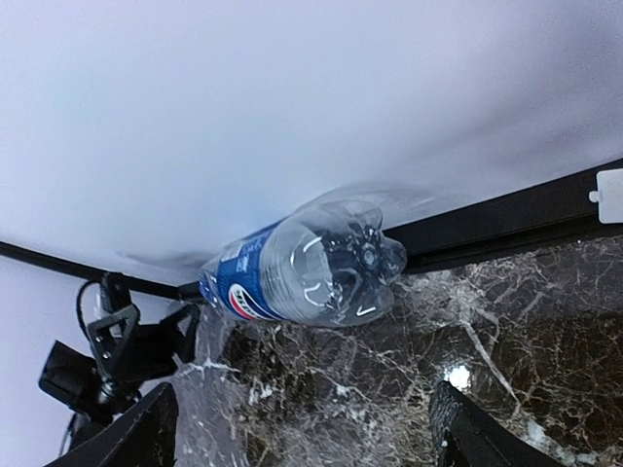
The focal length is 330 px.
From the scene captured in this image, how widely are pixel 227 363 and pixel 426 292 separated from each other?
25.7 cm

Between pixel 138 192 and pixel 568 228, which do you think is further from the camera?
pixel 138 192

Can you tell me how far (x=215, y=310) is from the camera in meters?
0.41

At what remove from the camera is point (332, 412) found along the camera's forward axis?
186 mm

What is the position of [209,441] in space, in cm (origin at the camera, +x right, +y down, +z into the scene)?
(-11.0, 24.6, 33.5)

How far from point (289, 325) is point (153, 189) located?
14.3 cm

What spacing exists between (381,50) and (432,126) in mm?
40

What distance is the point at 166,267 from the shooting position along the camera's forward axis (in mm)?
476

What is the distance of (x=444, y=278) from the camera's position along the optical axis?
0.486 feet

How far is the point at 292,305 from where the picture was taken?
0.541ft

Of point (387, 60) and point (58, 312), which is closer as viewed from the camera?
point (387, 60)

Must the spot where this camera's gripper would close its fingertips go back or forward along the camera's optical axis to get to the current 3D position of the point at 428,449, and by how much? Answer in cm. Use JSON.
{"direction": "forward", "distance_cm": 3.1}

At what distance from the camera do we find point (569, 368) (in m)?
0.09

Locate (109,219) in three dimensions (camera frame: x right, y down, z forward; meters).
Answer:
(-0.177, -0.014, 0.272)

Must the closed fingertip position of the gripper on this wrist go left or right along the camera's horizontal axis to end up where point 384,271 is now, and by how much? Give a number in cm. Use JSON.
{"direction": "right", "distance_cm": 3.9}

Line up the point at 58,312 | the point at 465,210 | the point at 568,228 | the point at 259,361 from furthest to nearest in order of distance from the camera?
1. the point at 58,312
2. the point at 259,361
3. the point at 465,210
4. the point at 568,228

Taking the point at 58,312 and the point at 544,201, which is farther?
the point at 58,312

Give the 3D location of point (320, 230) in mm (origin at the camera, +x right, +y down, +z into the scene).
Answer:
(9, -2, 156)

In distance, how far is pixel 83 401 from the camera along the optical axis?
330 mm

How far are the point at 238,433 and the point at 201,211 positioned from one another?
0.21 metres

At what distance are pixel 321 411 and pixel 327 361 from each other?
0.03 metres

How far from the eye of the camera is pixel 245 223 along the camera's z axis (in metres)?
0.23

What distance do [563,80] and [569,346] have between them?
0.299ft

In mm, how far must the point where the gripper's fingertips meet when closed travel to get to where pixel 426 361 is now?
78

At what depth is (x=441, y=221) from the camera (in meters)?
0.18

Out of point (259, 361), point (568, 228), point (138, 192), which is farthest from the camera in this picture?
point (259, 361)

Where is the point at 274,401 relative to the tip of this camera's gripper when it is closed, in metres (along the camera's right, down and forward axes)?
(-0.022, 0.080, 0.148)
